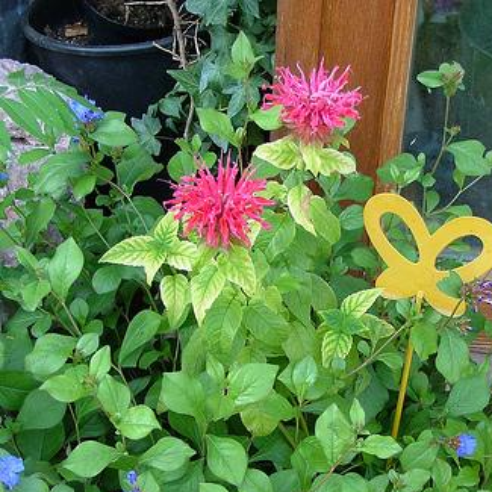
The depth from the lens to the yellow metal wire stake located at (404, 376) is 1113 mm.
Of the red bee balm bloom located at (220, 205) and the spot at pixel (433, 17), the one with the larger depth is the spot at pixel (433, 17).
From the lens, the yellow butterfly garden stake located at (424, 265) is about 1036 mm away.
